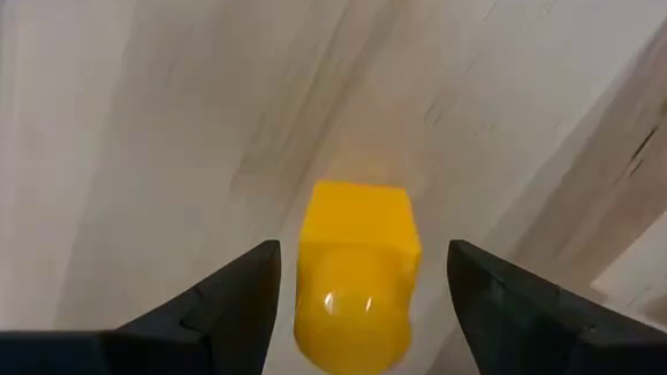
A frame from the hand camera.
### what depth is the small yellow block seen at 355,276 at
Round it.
3 inches

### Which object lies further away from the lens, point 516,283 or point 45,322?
point 45,322

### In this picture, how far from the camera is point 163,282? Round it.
6 inches

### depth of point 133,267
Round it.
6 inches

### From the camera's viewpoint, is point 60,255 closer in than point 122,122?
no

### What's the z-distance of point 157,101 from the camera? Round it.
5 inches

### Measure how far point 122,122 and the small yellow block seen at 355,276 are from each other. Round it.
4 inches

